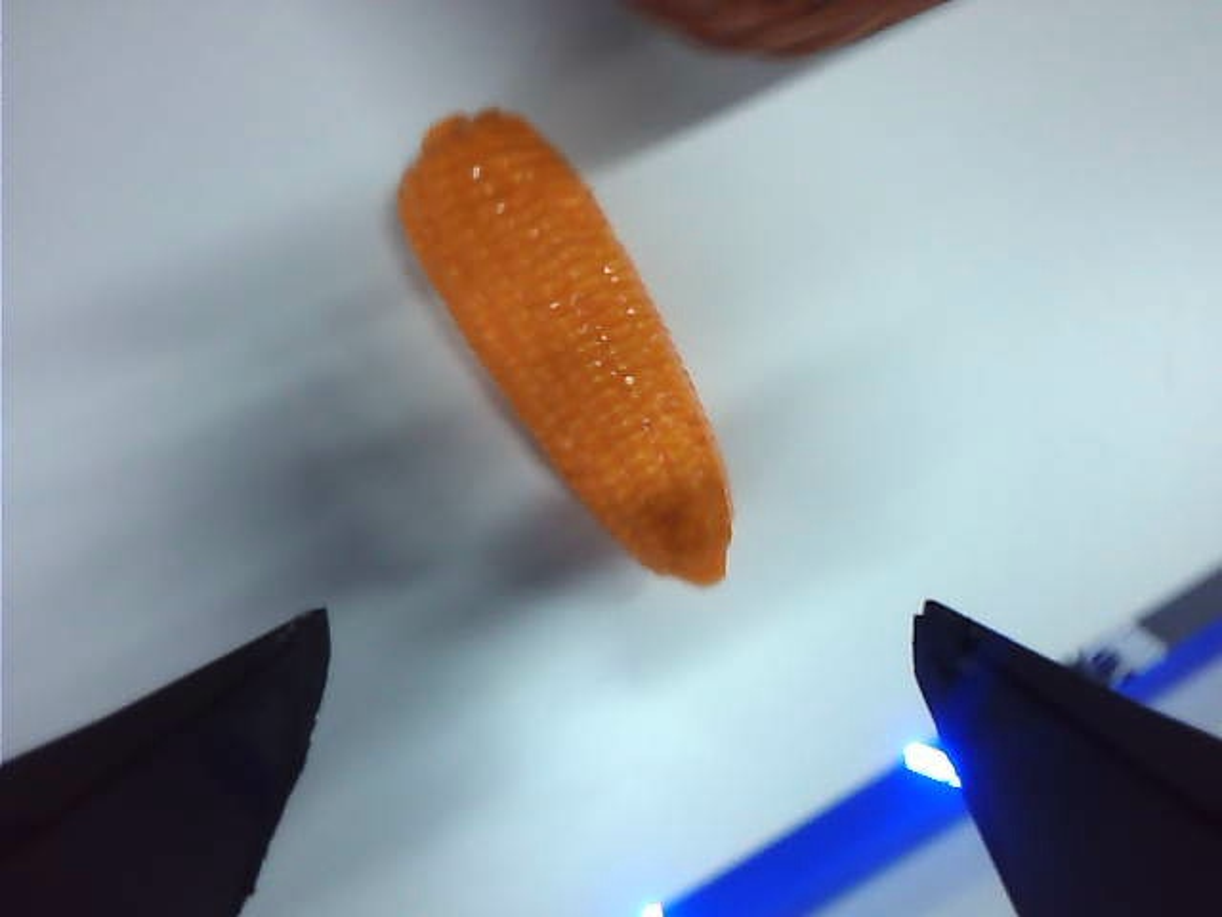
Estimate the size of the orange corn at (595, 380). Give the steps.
Real size ≈ 14.1 cm
Edges: (440, 121), (716, 581)
Size in pixels = √((716 - 440)² + (581 - 121)²) = 536 px
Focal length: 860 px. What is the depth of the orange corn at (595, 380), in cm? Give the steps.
Depth = focal length × real size / size in pixels = 860 × 14.1 / 536 = 22.6 cm
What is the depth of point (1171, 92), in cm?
28.6
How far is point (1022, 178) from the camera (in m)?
0.278
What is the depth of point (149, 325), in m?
0.250
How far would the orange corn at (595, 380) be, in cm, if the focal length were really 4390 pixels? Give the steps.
Depth = focal length × real size / size in pixels = 4390 × 14.1 / 536 = 115.5 cm
